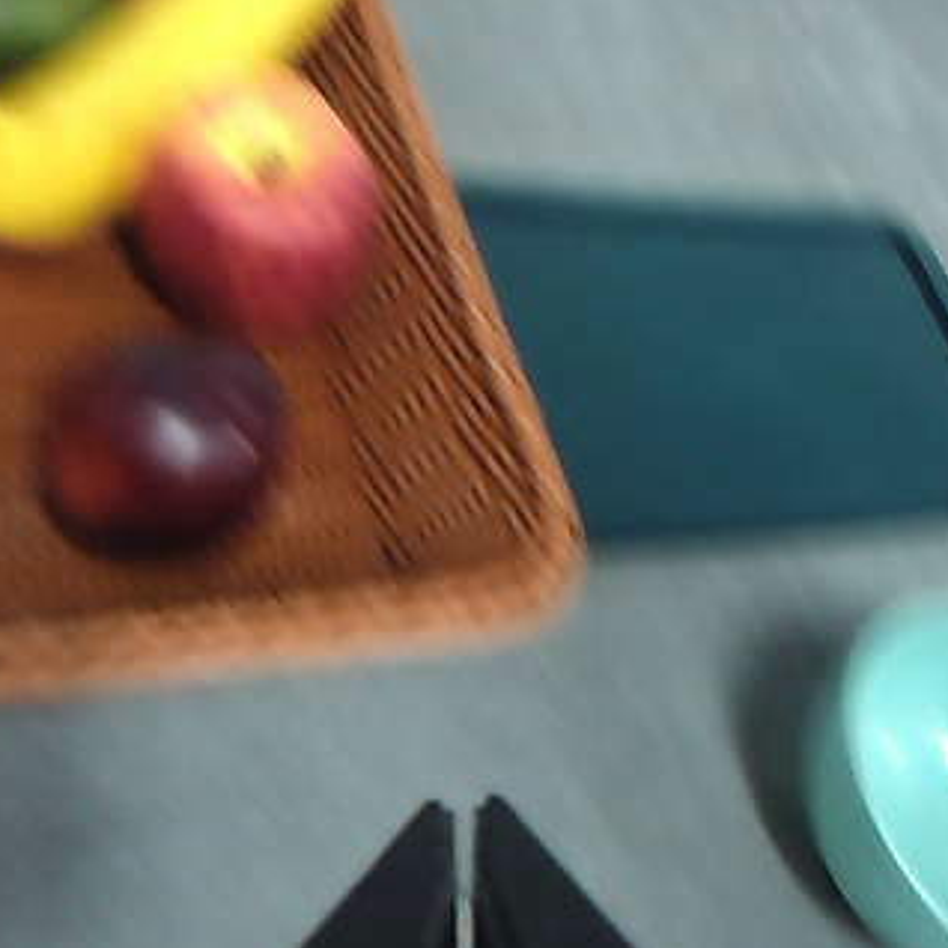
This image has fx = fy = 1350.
Q: For a 4 cm opening, is the red apple @ (260,186) narrow enough? Return a boolean.
A: false
Q: Compute the depth of the woven brown wicker basket in camera coordinates. [cm]
A: 40.5
